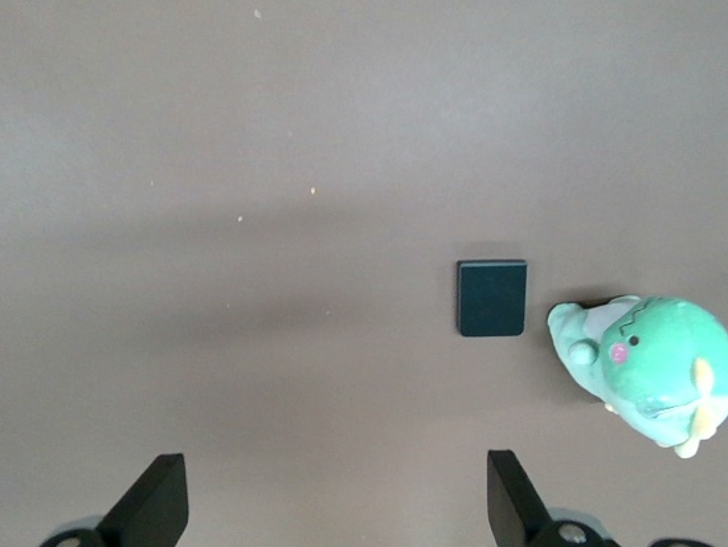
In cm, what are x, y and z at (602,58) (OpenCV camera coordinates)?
(23.5, -21.1, 49.7)

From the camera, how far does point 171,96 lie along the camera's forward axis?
1.689 feet

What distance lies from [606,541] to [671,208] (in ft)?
1.705

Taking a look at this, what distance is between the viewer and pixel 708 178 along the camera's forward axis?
52.1 cm

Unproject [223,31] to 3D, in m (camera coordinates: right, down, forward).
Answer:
(-0.137, -0.237, 0.499)

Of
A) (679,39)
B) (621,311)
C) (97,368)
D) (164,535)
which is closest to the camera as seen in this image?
(164,535)

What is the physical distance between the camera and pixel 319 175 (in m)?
0.532

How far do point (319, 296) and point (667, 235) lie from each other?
0.378 metres

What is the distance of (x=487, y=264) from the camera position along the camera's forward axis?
1.779ft

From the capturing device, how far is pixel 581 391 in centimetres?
58.3

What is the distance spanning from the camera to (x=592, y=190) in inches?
20.78

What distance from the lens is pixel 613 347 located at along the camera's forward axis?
42.9cm

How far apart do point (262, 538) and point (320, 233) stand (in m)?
0.395

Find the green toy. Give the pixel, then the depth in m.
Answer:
(654, 368), 0.398 m

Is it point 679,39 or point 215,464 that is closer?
point 679,39

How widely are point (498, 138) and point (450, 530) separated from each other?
47.2cm

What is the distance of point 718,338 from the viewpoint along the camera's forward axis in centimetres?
39.2

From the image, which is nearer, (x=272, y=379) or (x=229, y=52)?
(x=229, y=52)
